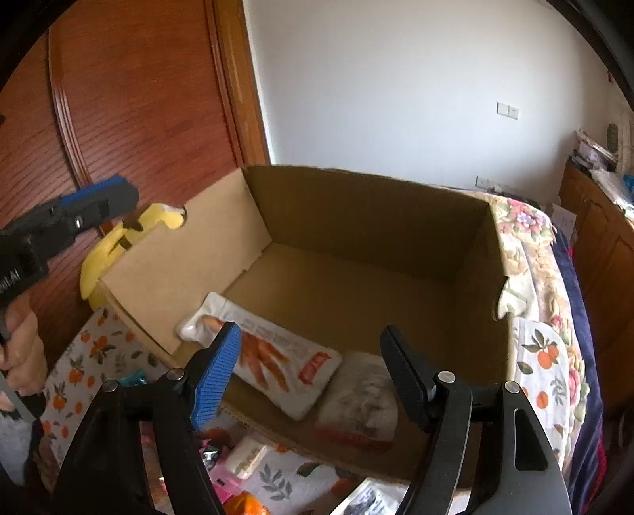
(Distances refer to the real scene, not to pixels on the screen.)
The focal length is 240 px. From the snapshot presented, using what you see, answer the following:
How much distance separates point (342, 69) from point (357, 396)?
1.892 metres

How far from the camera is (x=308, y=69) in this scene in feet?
4.656

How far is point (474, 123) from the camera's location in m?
1.182

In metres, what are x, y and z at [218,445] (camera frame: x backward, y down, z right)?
(-0.159, 0.161, -0.080)

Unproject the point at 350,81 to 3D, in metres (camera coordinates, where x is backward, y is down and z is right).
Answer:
(-1.376, -1.291, 0.289)

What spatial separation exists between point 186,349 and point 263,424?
127 millimetres

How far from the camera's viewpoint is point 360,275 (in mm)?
299

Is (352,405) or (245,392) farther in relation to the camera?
(245,392)

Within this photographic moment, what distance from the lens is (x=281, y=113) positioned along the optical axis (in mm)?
1770

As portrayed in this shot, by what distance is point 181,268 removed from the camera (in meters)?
0.246

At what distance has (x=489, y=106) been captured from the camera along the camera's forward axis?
104.3 centimetres

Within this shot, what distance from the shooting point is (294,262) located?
0.332 metres

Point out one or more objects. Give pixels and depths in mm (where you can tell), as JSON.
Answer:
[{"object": "open cardboard box", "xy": [357, 222], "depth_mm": 273}, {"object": "wooden wardrobe", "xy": [119, 99]}, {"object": "tablecloth", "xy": [79, 365]}, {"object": "silver snack bag", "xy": [361, 400], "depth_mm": 166}, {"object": "white chicken-feet packet", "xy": [277, 357], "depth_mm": 208}]

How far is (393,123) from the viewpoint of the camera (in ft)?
4.847

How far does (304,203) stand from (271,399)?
0.719 ft

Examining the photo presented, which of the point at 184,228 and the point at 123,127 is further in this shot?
the point at 123,127

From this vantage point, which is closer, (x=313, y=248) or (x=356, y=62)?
(x=313, y=248)

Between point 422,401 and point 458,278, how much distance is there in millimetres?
218
